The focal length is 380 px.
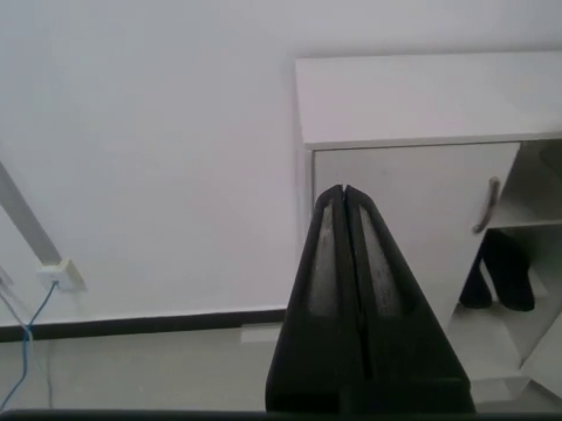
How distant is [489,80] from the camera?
0.476 meters

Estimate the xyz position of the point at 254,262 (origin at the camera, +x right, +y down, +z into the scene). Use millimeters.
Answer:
(-59, 122, 903)

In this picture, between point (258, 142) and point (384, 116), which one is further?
point (258, 142)

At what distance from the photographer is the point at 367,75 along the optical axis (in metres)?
0.502

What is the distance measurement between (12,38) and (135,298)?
1.998 ft

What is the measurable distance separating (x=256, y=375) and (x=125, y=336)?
379 mm

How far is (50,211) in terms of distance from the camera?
79.7 centimetres

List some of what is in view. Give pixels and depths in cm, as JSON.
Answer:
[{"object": "handle", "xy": [492, 204], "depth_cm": 45.1}]

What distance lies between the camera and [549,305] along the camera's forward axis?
68.8 cm

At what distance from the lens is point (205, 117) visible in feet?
2.201

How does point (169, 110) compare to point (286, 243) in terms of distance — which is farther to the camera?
point (286, 243)

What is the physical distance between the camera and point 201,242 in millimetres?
860

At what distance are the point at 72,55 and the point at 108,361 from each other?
76.3 cm

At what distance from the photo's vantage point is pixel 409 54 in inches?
23.56

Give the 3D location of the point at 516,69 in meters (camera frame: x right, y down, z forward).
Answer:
(0.320, -0.192, 0.500)

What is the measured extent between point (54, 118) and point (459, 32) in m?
0.669

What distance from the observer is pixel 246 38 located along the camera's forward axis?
0.589 metres
